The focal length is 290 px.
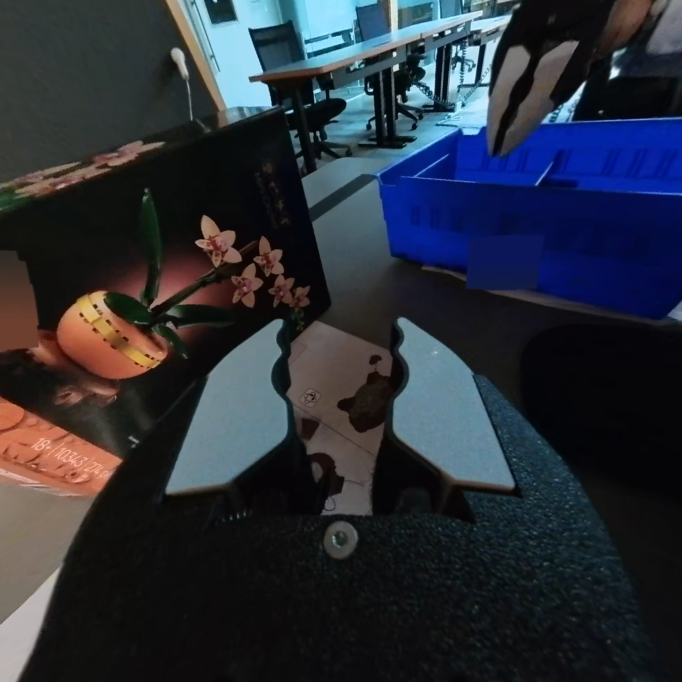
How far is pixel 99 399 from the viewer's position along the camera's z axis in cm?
18.5

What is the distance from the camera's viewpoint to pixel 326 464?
216 millimetres

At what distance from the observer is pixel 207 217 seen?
0.634 feet

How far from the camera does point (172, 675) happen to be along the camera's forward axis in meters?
0.037

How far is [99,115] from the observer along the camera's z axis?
0.221 meters

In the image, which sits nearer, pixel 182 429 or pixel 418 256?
pixel 182 429

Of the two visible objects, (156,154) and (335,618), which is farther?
(156,154)

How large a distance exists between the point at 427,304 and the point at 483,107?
4134mm

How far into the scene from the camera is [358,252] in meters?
0.415

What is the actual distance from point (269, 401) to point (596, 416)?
0.738ft

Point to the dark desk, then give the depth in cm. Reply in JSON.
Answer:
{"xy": [369, 287], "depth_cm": 35.5}

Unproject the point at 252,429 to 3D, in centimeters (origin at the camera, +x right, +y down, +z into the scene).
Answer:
(-2.3, 2.3, 7.5)

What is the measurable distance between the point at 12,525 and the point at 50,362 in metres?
0.175

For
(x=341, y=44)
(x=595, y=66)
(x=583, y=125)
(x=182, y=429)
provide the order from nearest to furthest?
(x=182, y=429) → (x=595, y=66) → (x=583, y=125) → (x=341, y=44)

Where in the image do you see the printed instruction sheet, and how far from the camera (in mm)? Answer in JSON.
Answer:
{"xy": [332, 369], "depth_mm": 277}

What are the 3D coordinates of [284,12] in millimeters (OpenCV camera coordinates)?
(-808, -4714, 4108)

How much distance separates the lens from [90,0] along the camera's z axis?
206 millimetres

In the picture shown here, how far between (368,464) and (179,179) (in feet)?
0.740

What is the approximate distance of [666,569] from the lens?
0.150 metres
